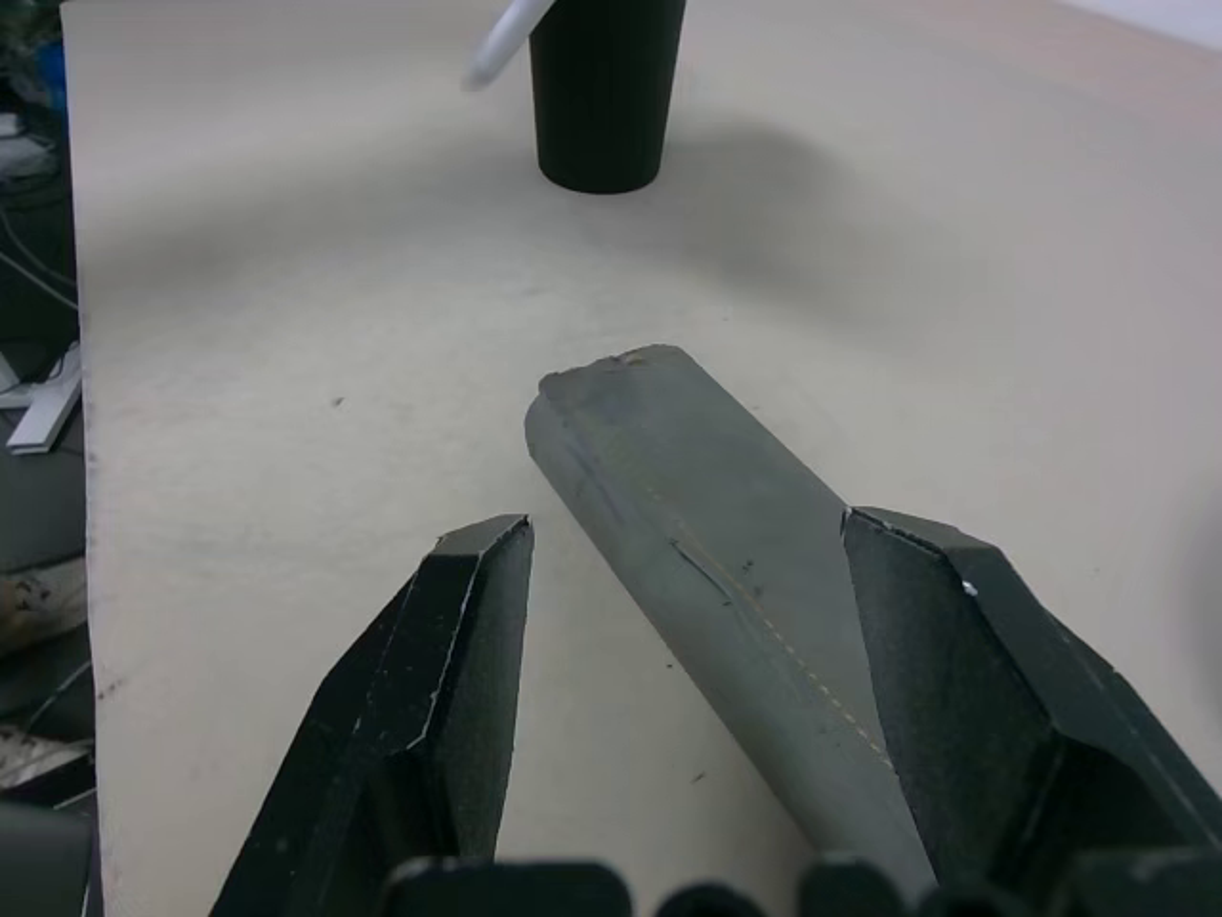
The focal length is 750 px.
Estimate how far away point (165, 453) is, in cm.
21.3
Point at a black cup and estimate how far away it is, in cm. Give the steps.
Pixel: (602, 88)
Endpoints: (533, 97), (671, 97)
Span in the image = 671 − 533 = 138 px
Physical span ≈ 5.8 cm
Distance from the camera = focal length × physical span ÷ span in the image = 750 × 5.8 ÷ 138 = 31.5 cm
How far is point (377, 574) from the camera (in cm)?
18.9
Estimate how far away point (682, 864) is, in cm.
14.5
